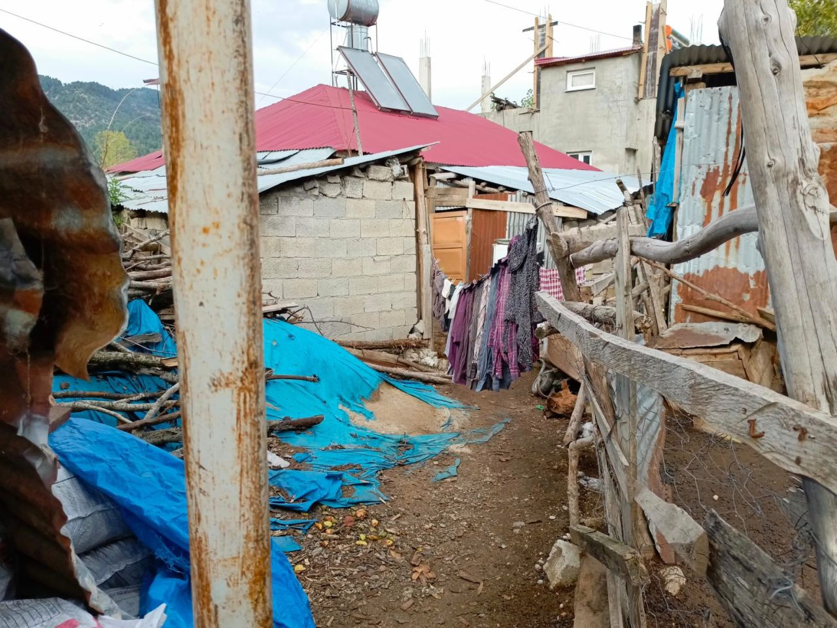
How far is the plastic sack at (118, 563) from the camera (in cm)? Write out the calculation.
Opposite edges: (90, 573), (149, 554)
Real size ≈ 21.3 cm
Apparent size = √((149 - 90)² + (573 - 554)²) = 62 px
Focal length ≈ 620 px
Depth = focal length · real size / apparent size = 620 · 21.3 / 62 = 213.0 cm
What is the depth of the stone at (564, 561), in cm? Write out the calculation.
Opposite edges: (560, 538), (560, 588)
Real size ≈ 29.8 cm
Apparent size = 588 - 538 = 50 px
Depth = focal length · real size / apparent size = 620 · 29.8 / 50 = 369.5 cm
